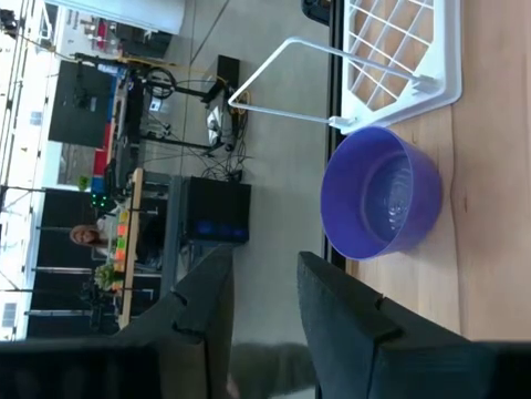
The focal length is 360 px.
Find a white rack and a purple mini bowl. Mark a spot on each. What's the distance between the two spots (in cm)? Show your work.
White rack: pixel (422, 75), depth ≈ 29.0 cm
Purple mini bowl: pixel (379, 171), depth ≈ 35.6 cm
Offset across the image ≈ 7.2 cm
Depth offset = 35.6 - 29.0 = 6.6 cm
Distance = sqrt(offset across the image^2 + depth offset^2) = sqrt(7.2^2 + 6.6^2) = 9.8 cm
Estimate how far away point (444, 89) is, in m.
0.283
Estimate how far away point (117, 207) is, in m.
3.123
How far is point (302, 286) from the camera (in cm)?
9.9
